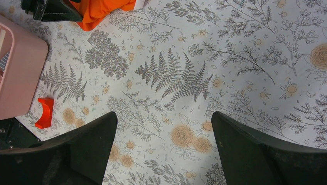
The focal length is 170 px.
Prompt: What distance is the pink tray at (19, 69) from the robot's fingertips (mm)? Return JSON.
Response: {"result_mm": 415}

